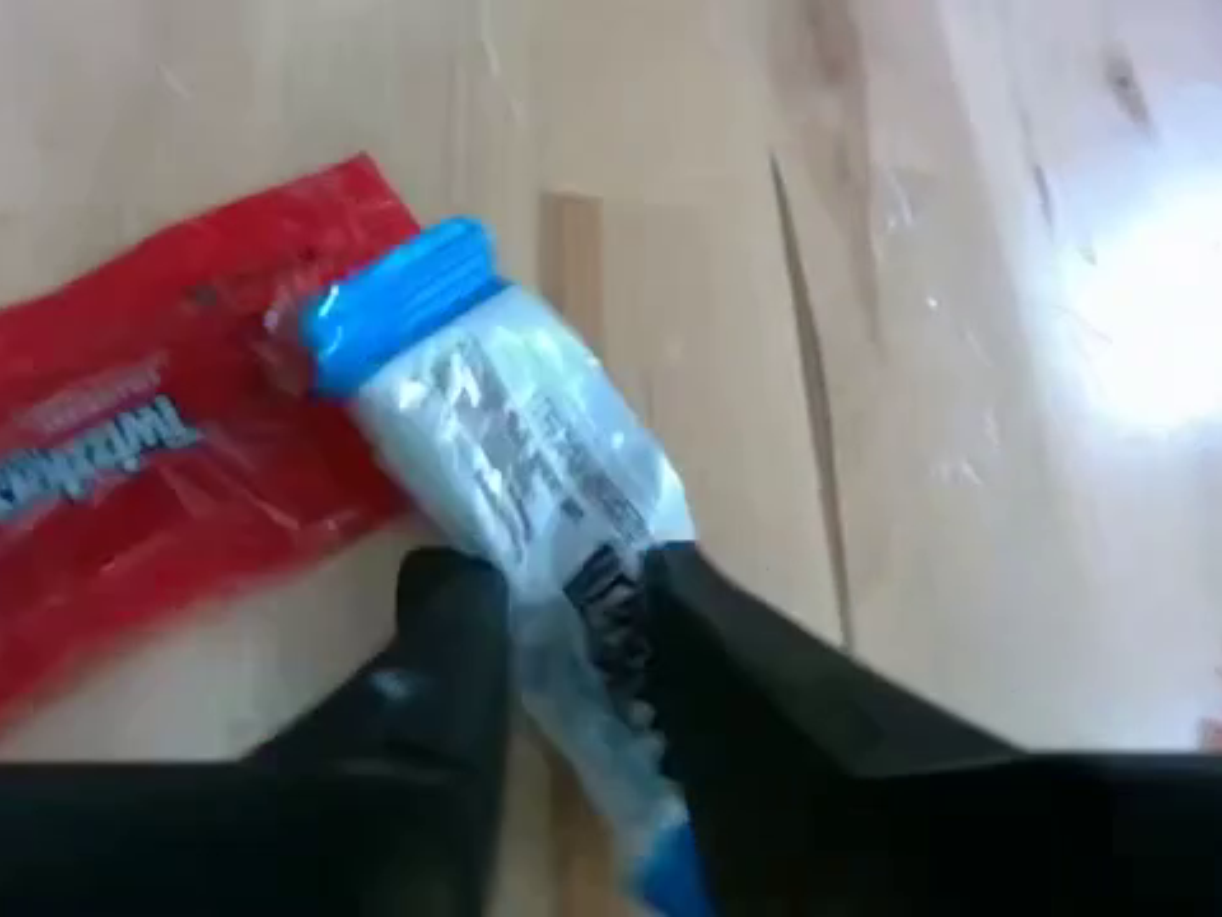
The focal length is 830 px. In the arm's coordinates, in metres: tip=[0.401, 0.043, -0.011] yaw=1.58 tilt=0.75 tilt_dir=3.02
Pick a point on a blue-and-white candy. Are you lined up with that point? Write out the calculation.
Blue-and-white candy: pixel (510, 472)
Spot straight below the gripper: (599, 594)
Offset right in the picture ~ -0.013 m
Offset up in the picture ~ 0.010 m
Picture right, in the arm's axes = (cos(yaw), sin(yaw)) = (cos(1.58), sin(1.58)) = (-0.009, 1.000)
Picture up, in the arm's axes = (-sin(yaw), cos(yaw)) = (-1.000, -0.009)
Move = offset right * picture right + offset up * picture up = -0.013 * (-0.009, 1.000) + 0.010 * (-1.000, -0.009) = (-0.010, -0.013) m
New position = tip + move = (0.401, 0.043) + (-0.010, -0.013) = (0.391, 0.030) m
Distance to move = sqrt((-0.010)**2 + (-0.013)**2) = 0.016 m
Lined up (within 0.02 m)? 0.016 < 0.02, so yes
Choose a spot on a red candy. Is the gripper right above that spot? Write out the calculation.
Red candy: pixel (42, 497)
Spot straight below the gripper: (599, 594)
Offset right in the picture ~ -0.066 m
Offset up in the picture ~ 0.007 m
Picture right, in the arm's axes = (cos(yaw), sin(yaw)) = (cos(1.58), sin(1.58)) = (-0.009, 1.000)
Picture up, in the arm's axes = (-sin(yaw), cos(yaw)) = (-1.000, -0.009)
Move = offset right * picture right + offset up * picture up = -0.066 * (-0.009, 1.000) + 0.007 * (-1.000, -0.009) = (-0.006, -0.066) m
New position = tip + move = (0.401, 0.043) + (-0.006, -0.066) = (0.395, -0.023) m
Distance to move = sqrt((-0.006)**2 + (-0.066)**2) = 0.066 m
Lined up (within 0.02 m)? 0.066 >= 0.02, so no
